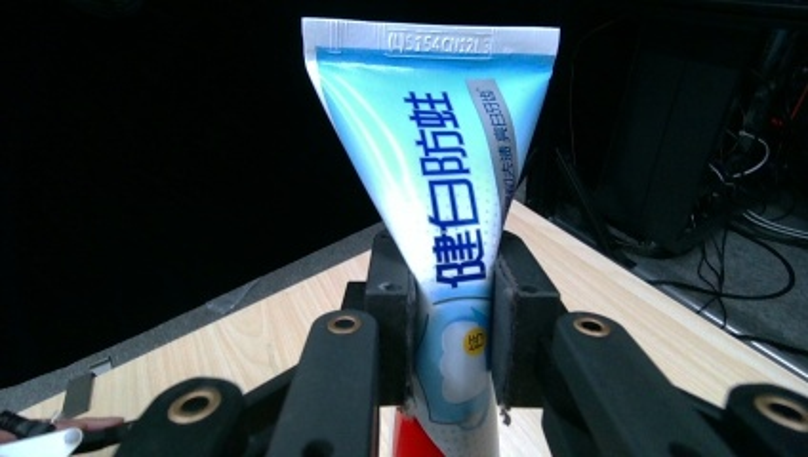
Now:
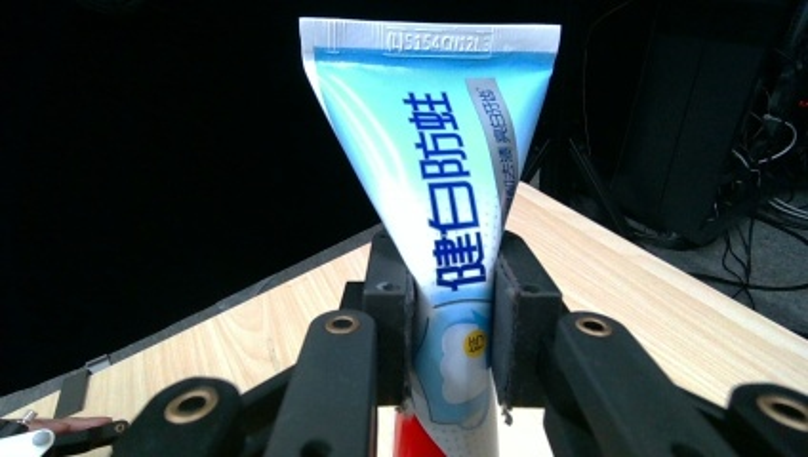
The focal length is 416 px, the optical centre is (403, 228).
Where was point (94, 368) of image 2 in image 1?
[97, 370]
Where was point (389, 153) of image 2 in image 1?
moved
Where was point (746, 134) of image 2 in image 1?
[721, 149]
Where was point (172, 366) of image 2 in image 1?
[174, 369]
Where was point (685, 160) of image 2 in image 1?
[665, 173]
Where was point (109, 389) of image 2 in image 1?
[114, 391]
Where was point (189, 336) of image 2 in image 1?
[191, 340]
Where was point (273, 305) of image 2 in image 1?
[271, 312]
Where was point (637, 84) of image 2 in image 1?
[621, 99]
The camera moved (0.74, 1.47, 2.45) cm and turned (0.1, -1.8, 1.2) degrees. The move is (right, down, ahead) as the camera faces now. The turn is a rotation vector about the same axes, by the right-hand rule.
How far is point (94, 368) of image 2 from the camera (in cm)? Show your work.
Same point in image 1: (97, 370)
Lens distortion: small
With the camera's turn undone = (97, 370) rotated by (-0.1, 1.8, -1.2) degrees = (119, 374)
Parallax in x = 119 - 94 = 25 px
Pixels from centre = 119 - 403 = -284 px
Depth = (focal length * move right - pixels from centre * move ahead) / parallax = (416 * 0.74 - (-284) * 2.45) / 25 = (307.84 - (-695.8)) / 25 = 1003.64 / 25 = 40.1 cm
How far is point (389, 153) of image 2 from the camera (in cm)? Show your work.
Same point in image 1: it moved, so can't triangulate
Depth by eye ~ 8.7 cm
